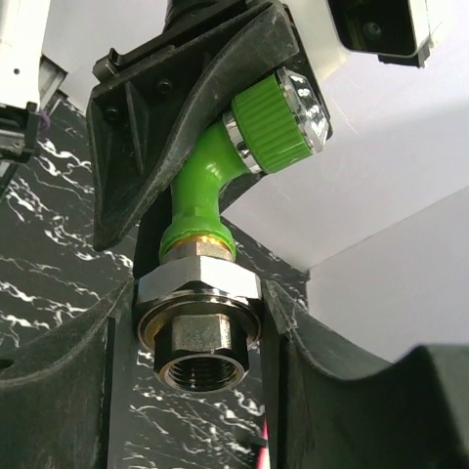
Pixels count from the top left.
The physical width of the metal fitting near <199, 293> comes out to 2.9 cm.
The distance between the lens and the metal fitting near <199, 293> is 11.8 cm.
